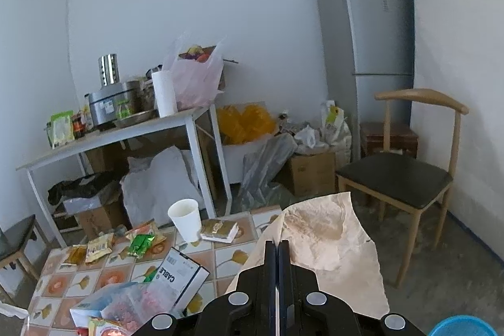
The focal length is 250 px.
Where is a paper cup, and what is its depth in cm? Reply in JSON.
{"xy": [185, 219], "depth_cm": 51.6}
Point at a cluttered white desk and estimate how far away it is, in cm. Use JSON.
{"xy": [128, 134], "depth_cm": 85.8}
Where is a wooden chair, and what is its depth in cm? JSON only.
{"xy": [407, 174], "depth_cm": 86.2}
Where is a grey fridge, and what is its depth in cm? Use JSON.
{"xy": [370, 57], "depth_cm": 140.7}
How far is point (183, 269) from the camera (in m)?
0.322
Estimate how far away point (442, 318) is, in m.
0.685
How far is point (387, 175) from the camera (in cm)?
87.6
